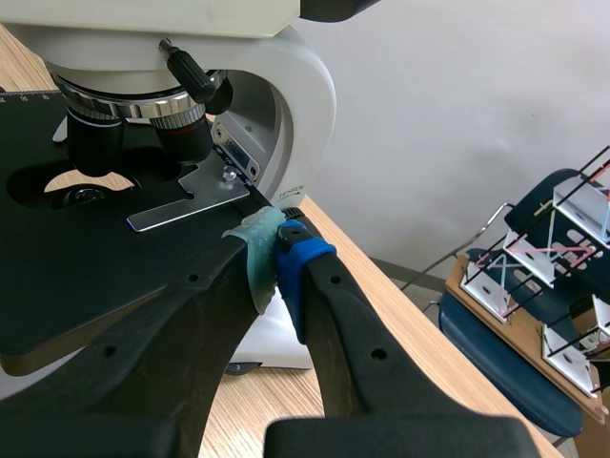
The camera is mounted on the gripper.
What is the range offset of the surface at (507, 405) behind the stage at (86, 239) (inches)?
around 12.0 inches
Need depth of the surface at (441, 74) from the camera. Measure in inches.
around 43.7 inches
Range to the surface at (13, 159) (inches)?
around 6.5 inches
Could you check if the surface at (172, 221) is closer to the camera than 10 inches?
yes
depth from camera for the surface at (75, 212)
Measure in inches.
around 6.4 inches
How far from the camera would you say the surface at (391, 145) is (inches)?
around 50.0 inches
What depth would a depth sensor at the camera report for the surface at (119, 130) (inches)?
around 6.2 inches
